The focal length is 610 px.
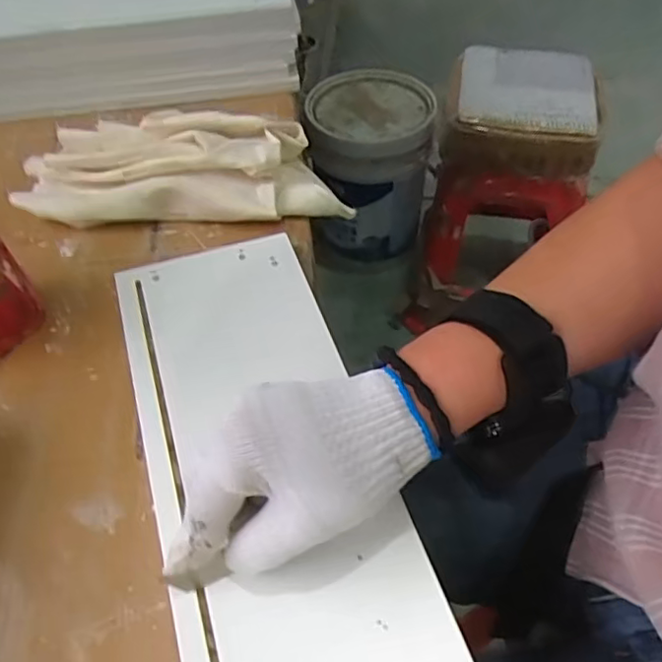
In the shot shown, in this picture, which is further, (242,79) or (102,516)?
(242,79)

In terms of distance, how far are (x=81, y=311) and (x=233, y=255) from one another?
11.7cm

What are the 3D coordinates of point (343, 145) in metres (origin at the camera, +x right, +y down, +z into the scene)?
(0.031, -0.416, 1.450)

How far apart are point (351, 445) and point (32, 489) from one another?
20.7cm

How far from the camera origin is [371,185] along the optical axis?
153.9 cm

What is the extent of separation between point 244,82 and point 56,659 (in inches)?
21.30

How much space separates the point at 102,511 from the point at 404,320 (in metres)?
1.24

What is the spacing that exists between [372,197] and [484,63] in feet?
1.28

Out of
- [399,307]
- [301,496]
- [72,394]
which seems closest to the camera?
[301,496]

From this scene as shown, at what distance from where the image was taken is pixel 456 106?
4.041ft

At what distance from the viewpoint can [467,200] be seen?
131.6 cm

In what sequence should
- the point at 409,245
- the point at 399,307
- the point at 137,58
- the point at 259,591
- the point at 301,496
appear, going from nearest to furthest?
the point at 301,496 → the point at 259,591 → the point at 137,58 → the point at 399,307 → the point at 409,245

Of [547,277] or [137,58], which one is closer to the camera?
[547,277]

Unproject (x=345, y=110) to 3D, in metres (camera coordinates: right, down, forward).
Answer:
(0.038, -0.530, 1.567)

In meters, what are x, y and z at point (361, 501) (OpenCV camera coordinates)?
(0.013, 0.076, 0.261)

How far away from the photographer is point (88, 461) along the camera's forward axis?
14.39 inches

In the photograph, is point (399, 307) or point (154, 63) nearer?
point (154, 63)

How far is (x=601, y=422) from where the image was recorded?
41.5 centimetres

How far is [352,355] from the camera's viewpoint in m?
1.57

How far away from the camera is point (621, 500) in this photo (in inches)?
11.74

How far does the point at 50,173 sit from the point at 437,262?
98.9 cm

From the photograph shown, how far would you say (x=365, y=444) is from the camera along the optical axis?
260mm

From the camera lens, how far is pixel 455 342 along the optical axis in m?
0.29
